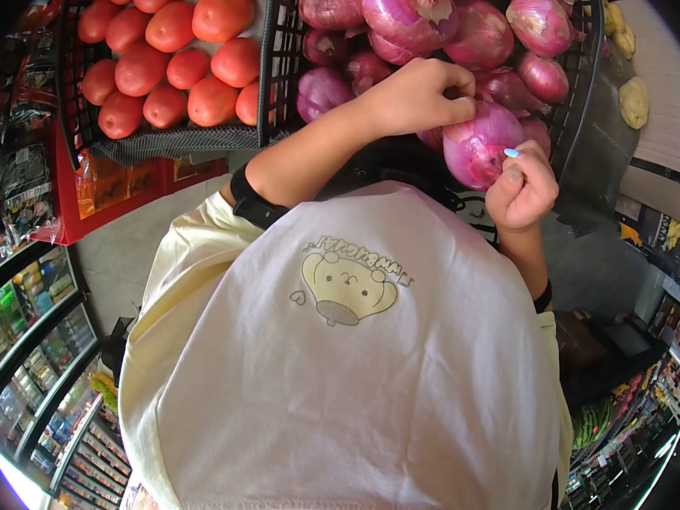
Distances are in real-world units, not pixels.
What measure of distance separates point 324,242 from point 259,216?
0.287 feet

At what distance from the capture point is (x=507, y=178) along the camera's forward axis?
0.513 feet

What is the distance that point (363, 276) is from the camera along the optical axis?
0.165m

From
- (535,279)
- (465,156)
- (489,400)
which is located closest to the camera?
(489,400)

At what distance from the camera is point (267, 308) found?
0.146 m

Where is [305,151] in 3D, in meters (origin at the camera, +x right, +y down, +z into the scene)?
(-0.028, -0.084, 0.200)

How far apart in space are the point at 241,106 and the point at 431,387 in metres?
0.358

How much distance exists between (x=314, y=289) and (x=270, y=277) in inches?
1.13

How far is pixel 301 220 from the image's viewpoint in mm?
186

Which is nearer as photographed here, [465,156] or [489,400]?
[489,400]

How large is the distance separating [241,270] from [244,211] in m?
0.076

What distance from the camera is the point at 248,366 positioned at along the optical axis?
5.00 inches

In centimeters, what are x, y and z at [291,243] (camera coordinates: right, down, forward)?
(-3.3, -0.8, 17.2)

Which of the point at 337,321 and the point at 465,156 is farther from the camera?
the point at 465,156

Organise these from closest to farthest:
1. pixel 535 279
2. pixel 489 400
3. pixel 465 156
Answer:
1. pixel 489 400
2. pixel 465 156
3. pixel 535 279

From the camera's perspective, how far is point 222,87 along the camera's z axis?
26.8 centimetres

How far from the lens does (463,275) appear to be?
0.595 ft

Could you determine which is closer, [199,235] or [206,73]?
[199,235]

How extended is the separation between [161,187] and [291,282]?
78.5cm

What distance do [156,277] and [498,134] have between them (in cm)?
34.1

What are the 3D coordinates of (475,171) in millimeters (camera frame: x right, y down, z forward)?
(122, -75, 204)

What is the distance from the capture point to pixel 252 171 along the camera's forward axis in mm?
217

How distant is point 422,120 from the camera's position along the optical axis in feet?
0.578
